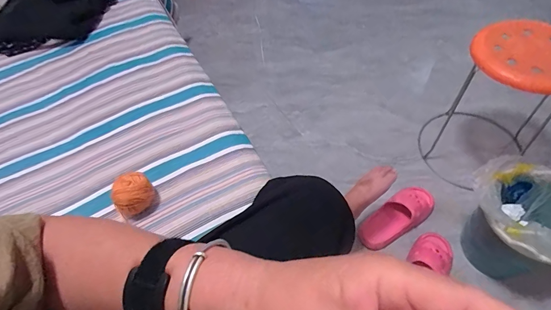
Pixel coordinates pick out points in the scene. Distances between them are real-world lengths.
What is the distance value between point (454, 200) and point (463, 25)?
1139 millimetres

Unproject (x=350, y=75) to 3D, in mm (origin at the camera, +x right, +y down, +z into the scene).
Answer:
(344, -368, 1532)

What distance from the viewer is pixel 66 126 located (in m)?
0.727

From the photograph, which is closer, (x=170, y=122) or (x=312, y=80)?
(x=170, y=122)

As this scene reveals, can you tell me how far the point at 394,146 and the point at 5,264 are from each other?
1.225 m

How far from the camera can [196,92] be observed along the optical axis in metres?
0.752

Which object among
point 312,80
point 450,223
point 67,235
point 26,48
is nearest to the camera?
point 67,235

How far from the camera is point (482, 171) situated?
0.865 m

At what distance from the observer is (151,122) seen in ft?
2.300

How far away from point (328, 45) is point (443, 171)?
850 millimetres

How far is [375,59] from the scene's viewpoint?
5.225 ft

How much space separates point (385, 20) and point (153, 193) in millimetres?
1733

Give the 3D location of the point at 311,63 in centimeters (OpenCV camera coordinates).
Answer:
(17.5, -44.3, 161.6)

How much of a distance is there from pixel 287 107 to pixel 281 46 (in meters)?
0.518

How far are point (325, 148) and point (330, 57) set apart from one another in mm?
556

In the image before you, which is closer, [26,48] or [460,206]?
[26,48]

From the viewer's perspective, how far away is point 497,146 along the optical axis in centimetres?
127.9

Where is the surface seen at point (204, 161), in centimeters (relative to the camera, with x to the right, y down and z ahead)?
(-13.5, 1.2, 63.3)

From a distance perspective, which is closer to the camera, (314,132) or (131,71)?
(131,71)

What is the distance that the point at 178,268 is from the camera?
213mm

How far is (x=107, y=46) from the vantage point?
0.865 metres

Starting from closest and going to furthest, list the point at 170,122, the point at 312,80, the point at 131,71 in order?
the point at 170,122
the point at 131,71
the point at 312,80

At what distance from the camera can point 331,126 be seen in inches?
53.60
